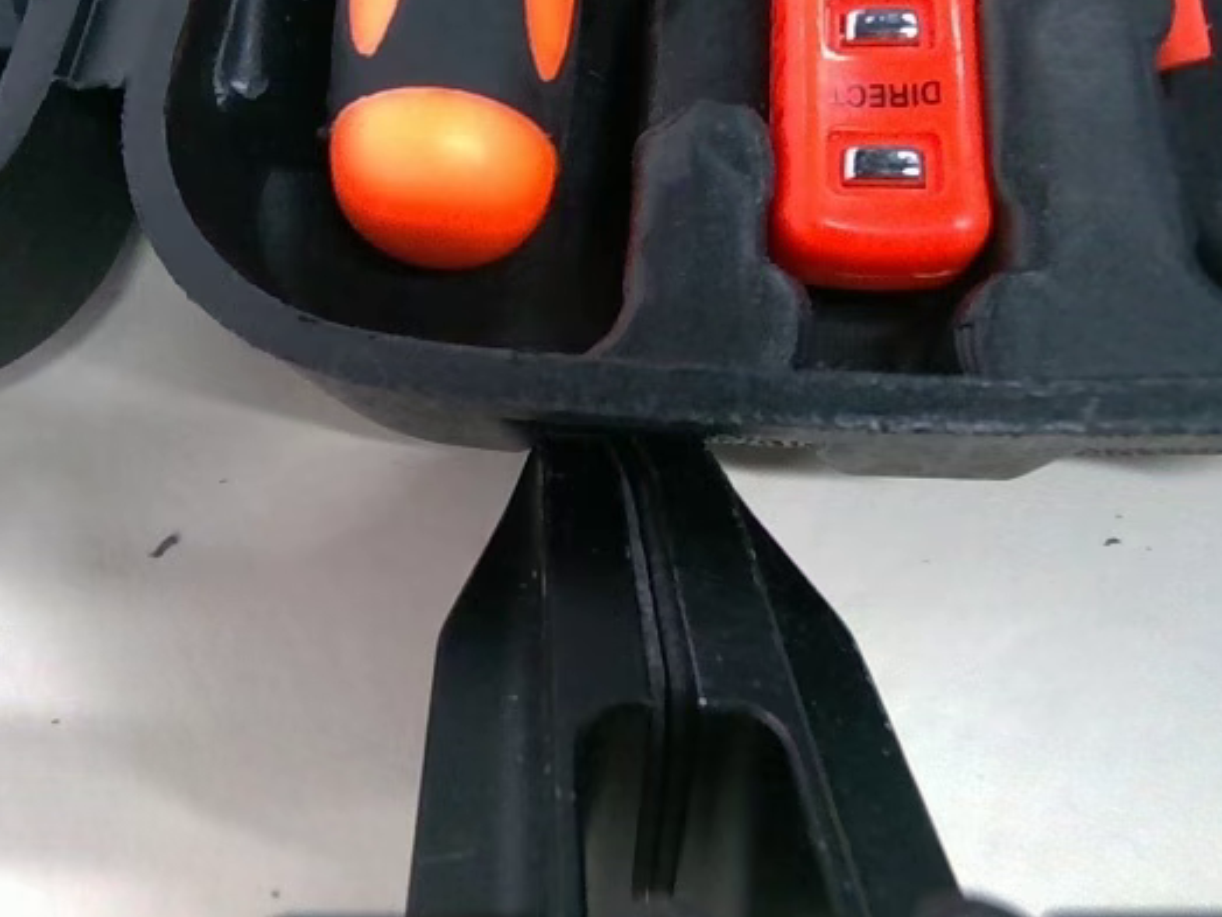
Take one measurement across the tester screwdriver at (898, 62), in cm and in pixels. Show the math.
Actual size ≈ 2.2 cm
Edge pixels: (770, 65), (980, 61)
Size in pixels = √((980 − 770)² + (65 − 61)²) = 210 px
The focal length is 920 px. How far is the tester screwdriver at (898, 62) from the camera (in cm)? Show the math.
Distance from the camera = focal length × actual size / size in pixels = 920 × 2.2 / 210 = 9.6 cm
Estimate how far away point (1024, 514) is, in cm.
10.5
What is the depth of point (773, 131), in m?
0.10
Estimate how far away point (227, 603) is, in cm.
11.1
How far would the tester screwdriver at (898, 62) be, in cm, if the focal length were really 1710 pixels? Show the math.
Distance from the camera = focal length × actual size / size in pixels = 1710 × 2.2 / 210 = 17.9 cm
